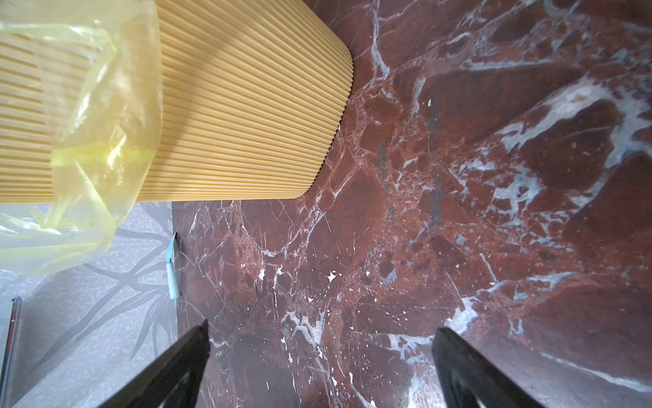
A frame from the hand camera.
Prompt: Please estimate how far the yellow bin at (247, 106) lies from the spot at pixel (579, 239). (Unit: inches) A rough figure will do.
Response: 9 in.

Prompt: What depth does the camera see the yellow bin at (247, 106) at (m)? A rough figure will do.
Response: 0.19 m.

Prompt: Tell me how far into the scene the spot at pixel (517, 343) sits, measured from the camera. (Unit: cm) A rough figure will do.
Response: 15 cm.

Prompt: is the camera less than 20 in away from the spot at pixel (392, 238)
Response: Yes.

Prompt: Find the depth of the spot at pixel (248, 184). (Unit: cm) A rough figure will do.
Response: 24 cm.

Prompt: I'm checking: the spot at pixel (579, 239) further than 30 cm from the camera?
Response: No.

